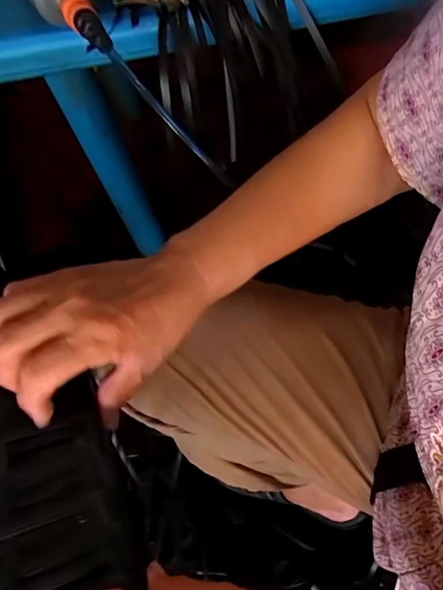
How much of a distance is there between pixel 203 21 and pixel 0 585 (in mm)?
576

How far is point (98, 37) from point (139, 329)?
30.7 cm

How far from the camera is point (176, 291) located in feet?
1.047

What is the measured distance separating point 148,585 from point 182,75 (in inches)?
20.82

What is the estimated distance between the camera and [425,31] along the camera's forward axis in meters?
0.281

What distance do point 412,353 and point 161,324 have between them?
0.164 meters

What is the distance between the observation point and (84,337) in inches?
11.22

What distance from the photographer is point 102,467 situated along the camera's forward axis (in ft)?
0.982

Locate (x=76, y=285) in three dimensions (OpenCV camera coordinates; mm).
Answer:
(-87, -2, 306)

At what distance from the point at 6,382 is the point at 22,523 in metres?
0.084

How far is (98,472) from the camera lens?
0.972ft

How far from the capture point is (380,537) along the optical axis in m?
0.344

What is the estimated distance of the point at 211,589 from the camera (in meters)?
0.238

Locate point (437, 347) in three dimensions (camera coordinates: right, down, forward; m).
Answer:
(0.123, 0.031, 0.239)

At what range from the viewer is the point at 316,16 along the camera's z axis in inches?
21.11

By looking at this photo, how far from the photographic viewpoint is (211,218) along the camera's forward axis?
0.354 meters

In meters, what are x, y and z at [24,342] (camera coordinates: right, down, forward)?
(-0.111, 0.032, 0.287)
